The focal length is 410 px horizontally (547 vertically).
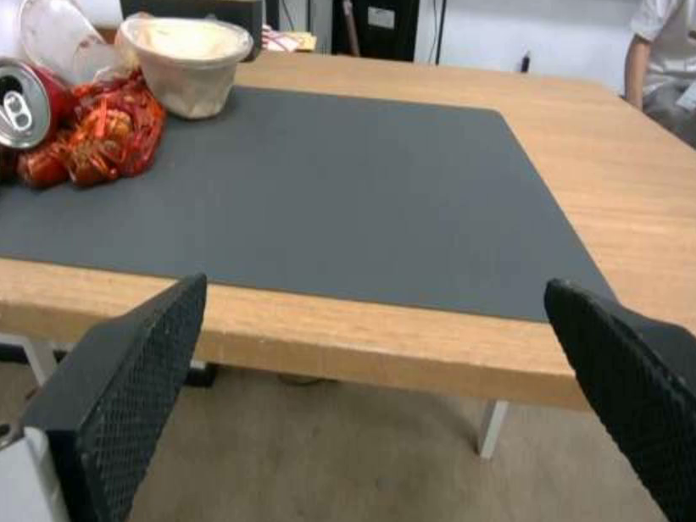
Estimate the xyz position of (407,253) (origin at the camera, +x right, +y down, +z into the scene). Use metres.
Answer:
(0.043, -0.004, 0.302)

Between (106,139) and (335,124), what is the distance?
0.804ft

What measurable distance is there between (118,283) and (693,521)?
0.284 meters

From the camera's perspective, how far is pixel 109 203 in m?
0.337

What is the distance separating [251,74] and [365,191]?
375 millimetres

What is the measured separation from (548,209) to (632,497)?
0.986m

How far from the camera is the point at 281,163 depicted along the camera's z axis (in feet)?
1.347

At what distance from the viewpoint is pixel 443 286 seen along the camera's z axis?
0.274 metres

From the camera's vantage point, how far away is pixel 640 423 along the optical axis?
0.087m

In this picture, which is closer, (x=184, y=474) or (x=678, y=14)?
(x=184, y=474)

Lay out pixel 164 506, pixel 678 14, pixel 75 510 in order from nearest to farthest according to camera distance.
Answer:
1. pixel 75 510
2. pixel 164 506
3. pixel 678 14

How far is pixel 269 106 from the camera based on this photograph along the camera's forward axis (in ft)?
1.780

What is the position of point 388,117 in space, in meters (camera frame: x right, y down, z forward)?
(0.052, -0.137, 0.528)

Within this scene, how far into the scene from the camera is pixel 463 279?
282 millimetres

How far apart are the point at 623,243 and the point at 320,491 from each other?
0.830 meters

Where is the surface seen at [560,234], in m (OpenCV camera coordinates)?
(0.169, -0.016, 0.331)

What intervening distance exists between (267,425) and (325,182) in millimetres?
835

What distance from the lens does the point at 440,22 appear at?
8.028 ft

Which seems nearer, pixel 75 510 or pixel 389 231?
pixel 75 510

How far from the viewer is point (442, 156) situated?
0.443 meters

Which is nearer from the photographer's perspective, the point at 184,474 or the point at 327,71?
the point at 327,71

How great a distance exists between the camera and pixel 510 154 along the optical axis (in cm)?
45.4

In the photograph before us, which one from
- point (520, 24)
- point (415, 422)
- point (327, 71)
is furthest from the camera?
point (520, 24)
